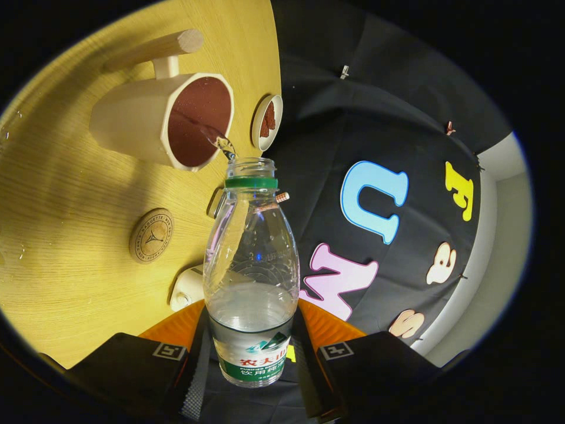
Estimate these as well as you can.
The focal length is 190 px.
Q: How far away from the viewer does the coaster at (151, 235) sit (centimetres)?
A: around 22 centimetres
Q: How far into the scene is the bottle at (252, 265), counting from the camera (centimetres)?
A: around 9 centimetres
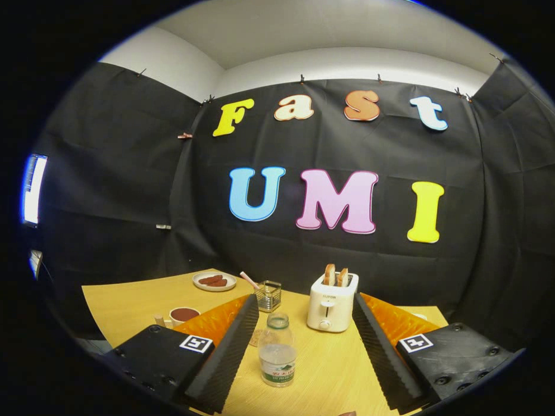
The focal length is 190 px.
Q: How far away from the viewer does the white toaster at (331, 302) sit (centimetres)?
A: around 42 centimetres
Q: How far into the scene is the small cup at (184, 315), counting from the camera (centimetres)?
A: around 35 centimetres
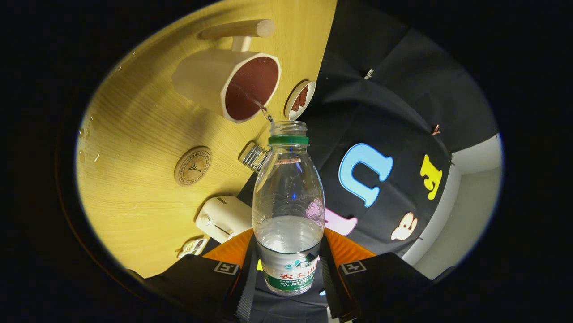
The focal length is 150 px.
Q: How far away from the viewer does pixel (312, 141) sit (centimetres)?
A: around 73 centimetres
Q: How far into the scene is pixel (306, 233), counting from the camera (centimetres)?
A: around 9 centimetres
